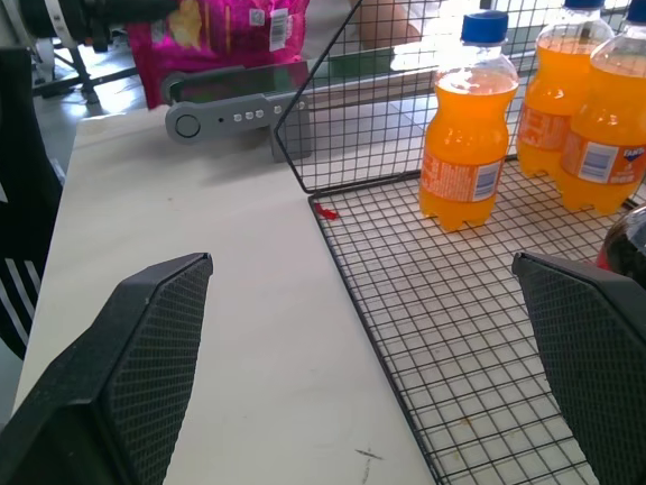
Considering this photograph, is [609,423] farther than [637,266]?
No

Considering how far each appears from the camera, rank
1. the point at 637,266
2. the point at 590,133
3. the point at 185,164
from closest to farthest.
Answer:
the point at 637,266
the point at 590,133
the point at 185,164

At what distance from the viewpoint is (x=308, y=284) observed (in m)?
0.33

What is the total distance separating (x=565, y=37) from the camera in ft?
1.17

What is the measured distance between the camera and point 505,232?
0.37 metres

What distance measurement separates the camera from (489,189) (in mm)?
341

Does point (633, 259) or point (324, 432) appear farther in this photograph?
point (324, 432)

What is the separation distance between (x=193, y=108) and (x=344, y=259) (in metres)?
0.20

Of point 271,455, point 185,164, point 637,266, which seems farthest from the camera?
point 185,164

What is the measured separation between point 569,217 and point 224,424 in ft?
1.04

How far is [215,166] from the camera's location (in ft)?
1.57

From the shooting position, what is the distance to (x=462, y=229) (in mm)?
371

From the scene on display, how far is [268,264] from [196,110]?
173 mm

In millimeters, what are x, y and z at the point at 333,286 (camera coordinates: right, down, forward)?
(8, 32, 325)

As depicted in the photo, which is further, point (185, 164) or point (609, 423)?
point (185, 164)

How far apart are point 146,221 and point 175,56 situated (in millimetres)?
204

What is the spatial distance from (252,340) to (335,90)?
0.943 ft

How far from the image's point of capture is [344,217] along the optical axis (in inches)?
15.48

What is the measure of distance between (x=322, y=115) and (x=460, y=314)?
27.2cm

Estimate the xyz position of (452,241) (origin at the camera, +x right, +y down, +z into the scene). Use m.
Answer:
(0.105, -0.001, 0.360)

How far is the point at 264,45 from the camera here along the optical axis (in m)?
0.52

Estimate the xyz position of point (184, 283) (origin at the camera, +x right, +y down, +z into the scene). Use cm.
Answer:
(-2.7, 0.8, 8.6)

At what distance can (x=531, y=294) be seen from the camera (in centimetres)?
9.6
